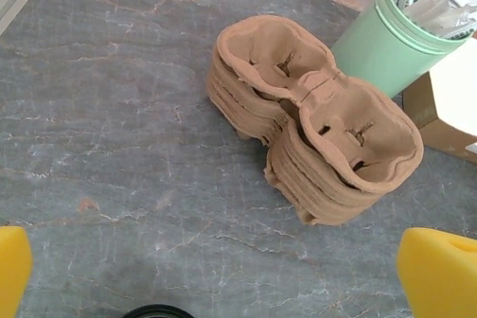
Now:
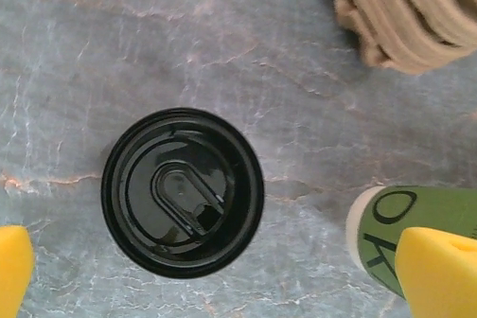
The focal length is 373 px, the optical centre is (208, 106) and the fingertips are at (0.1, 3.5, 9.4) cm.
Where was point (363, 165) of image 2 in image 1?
[326, 308]
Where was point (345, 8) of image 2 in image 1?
[274, 181]
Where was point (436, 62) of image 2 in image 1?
[348, 216]
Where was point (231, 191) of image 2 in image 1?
out of view
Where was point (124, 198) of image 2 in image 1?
out of view
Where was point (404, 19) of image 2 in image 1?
[310, 190]
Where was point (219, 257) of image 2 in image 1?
out of view
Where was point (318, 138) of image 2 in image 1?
[279, 292]
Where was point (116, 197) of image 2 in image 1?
out of view
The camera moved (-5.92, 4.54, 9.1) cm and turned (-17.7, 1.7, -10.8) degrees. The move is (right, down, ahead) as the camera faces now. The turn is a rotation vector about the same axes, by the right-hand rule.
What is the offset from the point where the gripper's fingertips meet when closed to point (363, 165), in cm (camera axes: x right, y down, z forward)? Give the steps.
Match in image 1: (326, 308)
Lens distortion: small
With the camera's turn undone = (326, 308) rotated by (17.7, -1.7, 10.8) degrees = (277, 191)
Shift in x = 277 - 363 = -86 px
Pixels from centre = 277 - 208 = 69 px
Depth = (focal length × move right - pixels from centre × move ahead) / shift = (373 × (-5.92) - 69 × 9.1) / (-86) = (-2208.16 - 627.9) / (-86) = -2836.06 / (-86) = 33.0 cm
Right of the camera = (x - centre x) × depth / focal length = (363 - 208) × 33.0 / 373 = 13.7 cm
Down from the camera = (y - centre y) × depth / focal length = (165 - 106) × 33.0 / 373 = 5.2 cm
From the fingertips = (right, down, depth) - fingertips = (13.7, 5.2, 33.0) - (0.1, 3.5, 9.4) = (13.6, 1.7, 23.6) cm
Between the fingers? no
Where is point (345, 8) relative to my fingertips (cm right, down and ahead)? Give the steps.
Match in image 1: (274, 181)
Lens distortion: small
With the camera's turn undone = (274, 181) rotated by (17.7, -1.7, 10.8) degrees = (257, 75)
Shift in x = 257 - 345 = -88 px
Pixels from centre = 257 - 208 = 49 px
Depth = (focal length × move right - pixels from centre × move ahead) / shift = (373 × (-5.92) - 49 × 9.1) / (-88) = (-2208.16 - 445.9) / (-88) = -2654.06 / (-88) = 30.2 cm
Right of the camera = (x - centre x) × depth / focal length = (345 - 208) × 30.2 / 373 = 11.1 cm
Down from the camera = (y - centre y) × depth / focal length = (8 - 106) × 30.2 / 373 = -7.9 cm
From the fingertips = (right, down, depth) - fingertips = (11.1, -7.9, 30.2) - (0.1, 3.5, 9.4) = (11.0, -11.4, 20.8) cm
Between the fingers? no
